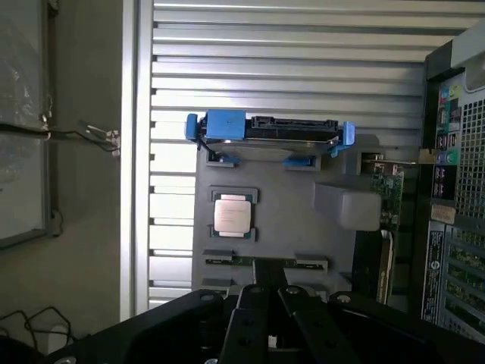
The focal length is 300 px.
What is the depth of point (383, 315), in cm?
9.5
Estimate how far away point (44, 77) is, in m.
1.08
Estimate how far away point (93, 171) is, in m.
1.20
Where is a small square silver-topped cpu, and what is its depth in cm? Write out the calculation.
Pixel: (231, 212)
Edge pixels: (232, 235), (233, 199)
Size in the image = √((233 − 232)² + (235 − 199)²) = 36 px
Actual size ≈ 4.2 cm
Distance from the camera = focal length × actual size ÷ size in the image = 300 × 4.2 ÷ 36 = 35.0 cm
